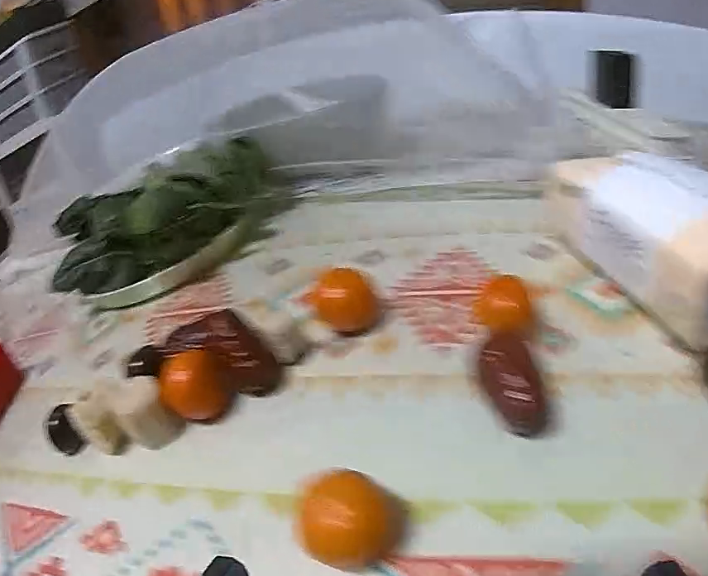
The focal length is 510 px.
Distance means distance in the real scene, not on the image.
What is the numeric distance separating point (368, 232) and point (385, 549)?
259mm

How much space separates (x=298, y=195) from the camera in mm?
462

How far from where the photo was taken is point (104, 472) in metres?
0.241

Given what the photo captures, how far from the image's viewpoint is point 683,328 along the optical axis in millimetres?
208

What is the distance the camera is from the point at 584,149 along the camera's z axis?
355mm

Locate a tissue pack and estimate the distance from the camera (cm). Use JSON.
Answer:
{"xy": [683, 247], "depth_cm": 20.2}

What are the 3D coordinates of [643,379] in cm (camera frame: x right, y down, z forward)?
(13.6, 3.8, 20.9)

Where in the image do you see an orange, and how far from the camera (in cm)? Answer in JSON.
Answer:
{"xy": [342, 517], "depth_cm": 15.6}

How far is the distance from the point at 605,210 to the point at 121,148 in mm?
558

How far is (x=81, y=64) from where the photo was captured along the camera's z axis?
1.432 m

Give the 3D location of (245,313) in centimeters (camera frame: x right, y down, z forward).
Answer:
(-7.1, 1.4, 32.9)

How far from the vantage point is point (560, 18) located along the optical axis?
2.414ft

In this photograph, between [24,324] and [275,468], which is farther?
[24,324]

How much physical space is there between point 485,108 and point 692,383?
26.6 centimetres

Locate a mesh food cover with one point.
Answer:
(303, 73)

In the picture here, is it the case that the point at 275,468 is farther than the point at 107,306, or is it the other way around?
the point at 107,306

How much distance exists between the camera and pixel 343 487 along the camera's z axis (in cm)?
16.4

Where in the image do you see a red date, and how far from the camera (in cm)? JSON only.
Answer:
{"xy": [511, 379], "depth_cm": 19.6}

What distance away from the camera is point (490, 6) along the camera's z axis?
1278 millimetres

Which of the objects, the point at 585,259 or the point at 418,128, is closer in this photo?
the point at 585,259

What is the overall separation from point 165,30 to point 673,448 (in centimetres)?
186.1
